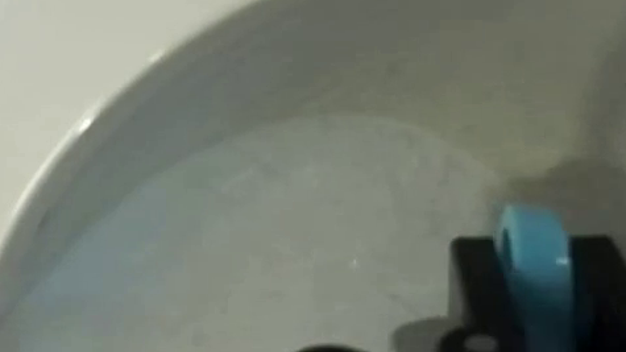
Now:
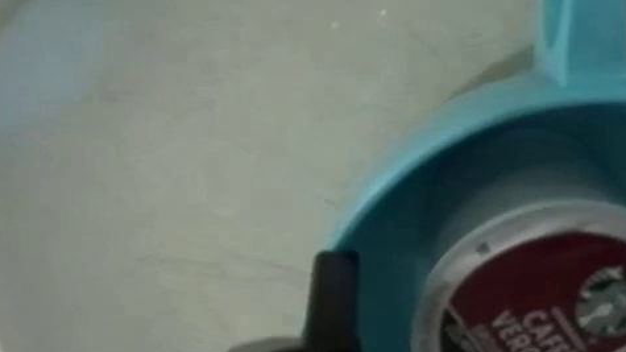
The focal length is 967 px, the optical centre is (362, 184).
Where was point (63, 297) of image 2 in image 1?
out of view
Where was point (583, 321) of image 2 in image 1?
out of view
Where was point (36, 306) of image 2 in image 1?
out of view
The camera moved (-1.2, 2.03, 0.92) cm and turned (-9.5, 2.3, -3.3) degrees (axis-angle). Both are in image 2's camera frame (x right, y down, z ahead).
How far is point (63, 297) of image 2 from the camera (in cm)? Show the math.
Match in image 1: out of view, so can't triangulate
Estimated depth ≈ 20.6 cm
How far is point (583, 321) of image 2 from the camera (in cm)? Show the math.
Match in image 1: out of view, so can't triangulate
Estimated depth ≈ 16.1 cm
